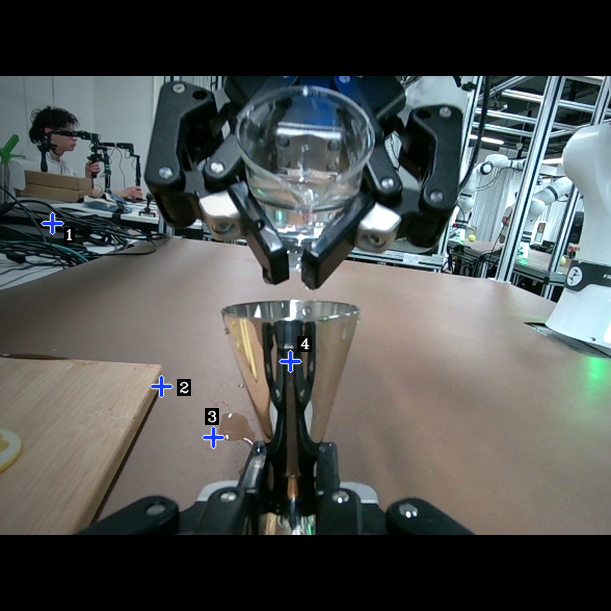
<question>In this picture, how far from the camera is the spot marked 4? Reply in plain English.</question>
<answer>Maybe 114 mm.</answer>
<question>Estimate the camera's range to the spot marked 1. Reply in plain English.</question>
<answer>That's 1000 mm.</answer>
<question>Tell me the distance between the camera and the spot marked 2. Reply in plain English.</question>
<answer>384 mm or so.</answer>
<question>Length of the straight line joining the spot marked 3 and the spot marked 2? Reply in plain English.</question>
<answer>Around 96 mm, point to point.</answer>
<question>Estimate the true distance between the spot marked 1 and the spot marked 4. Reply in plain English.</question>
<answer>Close to 1098 mm.</answer>
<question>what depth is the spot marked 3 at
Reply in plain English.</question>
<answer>Around 317 mm.</answer>
